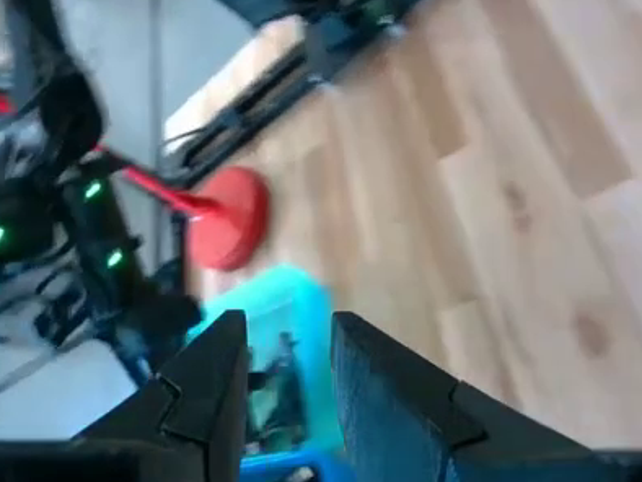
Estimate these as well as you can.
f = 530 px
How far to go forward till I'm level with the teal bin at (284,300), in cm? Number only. 40.7
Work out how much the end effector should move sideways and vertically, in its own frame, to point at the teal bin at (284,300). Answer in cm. right: 3.1, down: 17.9
